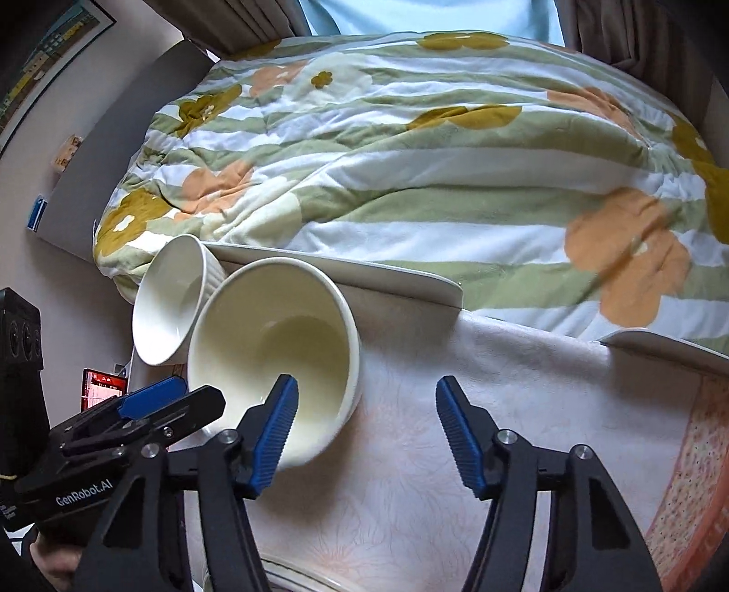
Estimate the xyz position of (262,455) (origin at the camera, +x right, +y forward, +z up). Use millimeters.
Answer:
(-32, 74, -45)

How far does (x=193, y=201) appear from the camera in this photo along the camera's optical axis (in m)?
0.601

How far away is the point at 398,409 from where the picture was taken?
16.7 centimetres

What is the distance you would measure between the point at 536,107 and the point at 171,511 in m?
0.566

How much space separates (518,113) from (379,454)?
1.607 ft

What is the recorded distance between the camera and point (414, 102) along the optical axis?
483mm

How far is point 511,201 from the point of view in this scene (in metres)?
0.362

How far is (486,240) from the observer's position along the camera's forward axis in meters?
0.368

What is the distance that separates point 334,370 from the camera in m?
0.180

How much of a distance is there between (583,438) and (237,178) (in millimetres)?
776

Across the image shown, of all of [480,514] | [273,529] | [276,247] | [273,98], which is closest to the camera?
[480,514]

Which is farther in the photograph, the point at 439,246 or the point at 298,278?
the point at 439,246

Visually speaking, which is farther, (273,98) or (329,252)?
(273,98)

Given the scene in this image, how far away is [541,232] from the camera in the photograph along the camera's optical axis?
344 mm

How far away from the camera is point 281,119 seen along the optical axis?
60.7 centimetres

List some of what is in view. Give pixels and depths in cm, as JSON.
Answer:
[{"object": "white ribbed bowl", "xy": [169, 300], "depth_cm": 23.7}, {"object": "flowered quilt", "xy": [433, 172], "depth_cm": 38.6}, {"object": "cream bowl", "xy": [274, 346], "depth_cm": 19.2}]

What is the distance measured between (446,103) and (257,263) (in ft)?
1.811

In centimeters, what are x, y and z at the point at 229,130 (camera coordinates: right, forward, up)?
(-40.3, 63.3, 53.5)
